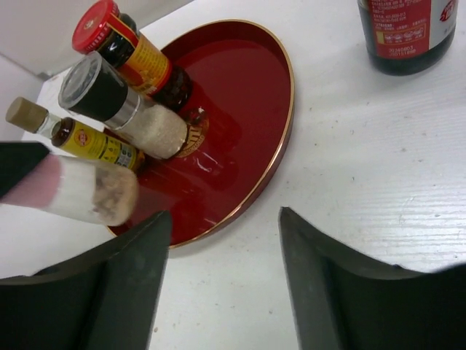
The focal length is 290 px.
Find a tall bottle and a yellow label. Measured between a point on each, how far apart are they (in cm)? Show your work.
Tall bottle: at (70, 135), depth ≈ 30.5 cm
Yellow label: at (89, 144), depth ≈ 32.2 cm
Difference in the image plane ≈ 1.5 cm
Depth difference = 32.2 - 30.5 = 1.7 cm
Distance = √(difference in the image plane² + depth difference²) = √(1.5² + 1.7²) = 2.3 cm
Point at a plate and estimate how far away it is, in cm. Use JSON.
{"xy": [237, 63], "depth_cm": 36.0}
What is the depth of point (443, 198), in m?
0.201
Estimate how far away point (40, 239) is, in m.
0.464
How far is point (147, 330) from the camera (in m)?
0.105
